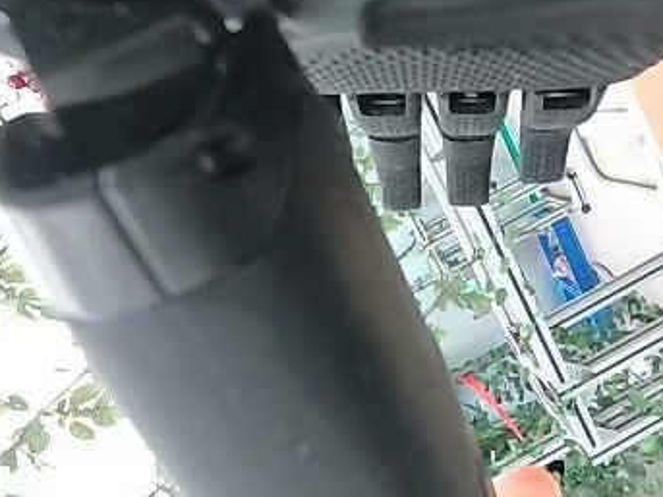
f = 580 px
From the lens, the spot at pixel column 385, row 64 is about 8.7 centimetres away.
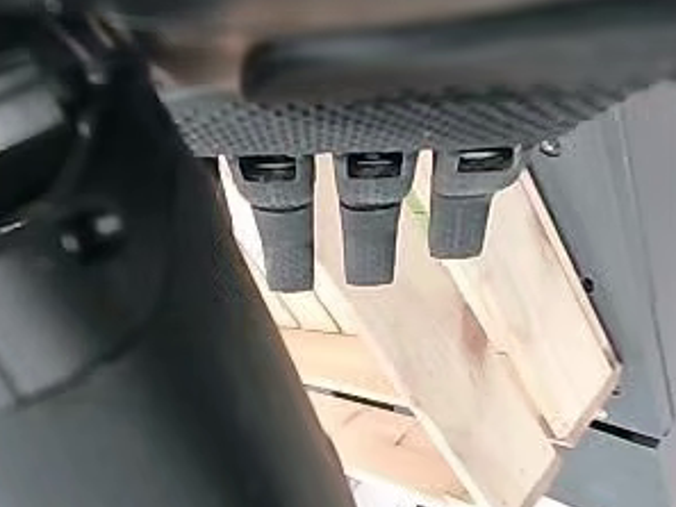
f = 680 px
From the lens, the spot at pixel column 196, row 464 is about 6.3 centimetres away.
